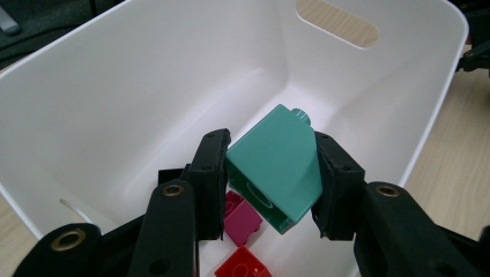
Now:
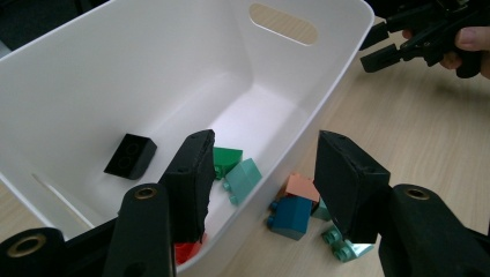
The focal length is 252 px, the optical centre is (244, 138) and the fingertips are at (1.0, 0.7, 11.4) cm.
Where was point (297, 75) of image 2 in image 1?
[343, 79]
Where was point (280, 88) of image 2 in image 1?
[319, 91]
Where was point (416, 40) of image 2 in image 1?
[483, 50]
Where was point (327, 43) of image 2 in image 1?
[389, 48]
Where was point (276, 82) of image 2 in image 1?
[315, 84]
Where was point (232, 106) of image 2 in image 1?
[263, 108]
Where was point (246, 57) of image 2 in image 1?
[283, 54]
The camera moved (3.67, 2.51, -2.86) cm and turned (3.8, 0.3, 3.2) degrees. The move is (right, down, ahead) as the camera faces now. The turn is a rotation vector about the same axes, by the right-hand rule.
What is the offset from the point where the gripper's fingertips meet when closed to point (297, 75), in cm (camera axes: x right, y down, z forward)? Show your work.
In image 1: (343, 79)
Lens distortion: small
With the camera's turn undone = (343, 79) rotated by (-3.8, -0.3, -3.2) degrees = (337, 91)
Parallax in x = 337 - 297 = 40 px
Pixels from centre = 337 - 244 = 93 px
Depth = (focal length * move right - pixels from centre * move ahead) / parallax = (252 * 3.67 - 93 * (-2.86)) / 40 = (924.84 - (-265.98)) / 40 = 1190.82 / 40 = 29.8 cm
Right of the camera = (x - centre x) * depth / focal length = (297 - 244) * 29.8 / 252 = 6.3 cm
Down from the camera = (y - centre y) * depth / focal length = (75 - 138) * 29.8 / 252 = -7.5 cm
Offset = (right, down, depth) - fingertips = (6.3, -7.5, 29.8) - (1.0, 0.7, 11.4) = (5.3, -8.2, 18.4) cm
Between the fingers? no
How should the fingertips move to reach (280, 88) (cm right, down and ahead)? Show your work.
In image 1: (319, 91)
Lens distortion: small
With the camera's turn undone = (319, 91) rotated by (-3.8, -0.3, -3.2) degrees = (315, 104)
Parallax in x = 315 - 280 = 35 px
Pixels from centre = 315 - 244 = 71 px
Depth = (focal length * move right - pixels from centre * move ahead) / parallax = (252 * 3.67 - 71 * (-2.86)) / 35 = (924.84 - (-203.06)) / 35 = 1127.9 / 35 = 32.2 cm
Right of the camera = (x - centre x) * depth / focal length = (280 - 244) * 32.2 / 252 = 4.6 cm
Down from the camera = (y - centre y) * depth / focal length = (88 - 138) * 32.2 / 252 = -6.4 cm
Offset = (right, down, depth) - fingertips = (4.6, -6.4, 32.2) - (1.0, 0.7, 11.4) = (3.6, -7.1, 20.8) cm
Between the fingers? no
